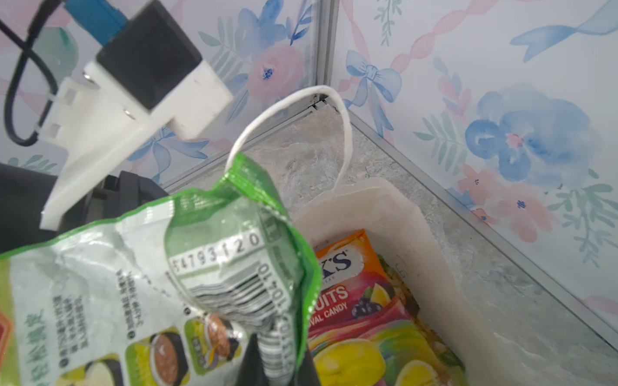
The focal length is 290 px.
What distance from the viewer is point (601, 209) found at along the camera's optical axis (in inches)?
16.08

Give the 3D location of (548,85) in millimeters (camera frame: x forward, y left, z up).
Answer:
(383, -293, 124)

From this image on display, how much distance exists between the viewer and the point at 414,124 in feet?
1.887

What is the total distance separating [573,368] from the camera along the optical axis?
42.3 centimetres

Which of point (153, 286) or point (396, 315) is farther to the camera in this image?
point (396, 315)

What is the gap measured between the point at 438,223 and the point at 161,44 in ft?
1.699

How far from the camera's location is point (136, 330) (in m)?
0.086

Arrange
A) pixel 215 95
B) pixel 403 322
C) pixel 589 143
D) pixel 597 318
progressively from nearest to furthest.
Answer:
pixel 215 95, pixel 403 322, pixel 589 143, pixel 597 318

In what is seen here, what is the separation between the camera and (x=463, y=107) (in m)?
0.483

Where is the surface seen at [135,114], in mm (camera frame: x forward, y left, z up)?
(110, 69, 29)

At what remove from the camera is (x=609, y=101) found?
349 millimetres

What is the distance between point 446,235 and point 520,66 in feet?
0.834

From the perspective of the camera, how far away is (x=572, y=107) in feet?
1.236

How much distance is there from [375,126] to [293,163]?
0.208 metres

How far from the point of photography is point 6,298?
3.17 inches

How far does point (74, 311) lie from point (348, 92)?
663 mm

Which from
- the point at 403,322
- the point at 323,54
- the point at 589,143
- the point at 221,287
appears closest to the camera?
the point at 221,287

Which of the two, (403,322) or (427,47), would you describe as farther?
(427,47)

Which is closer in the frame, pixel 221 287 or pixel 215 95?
pixel 221 287

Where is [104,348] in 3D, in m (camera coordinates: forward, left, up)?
(0.082, 0.061, -0.043)

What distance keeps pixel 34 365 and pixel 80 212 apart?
0.069 meters

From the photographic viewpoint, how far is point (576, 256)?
46.1 cm

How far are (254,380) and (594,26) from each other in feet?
1.488
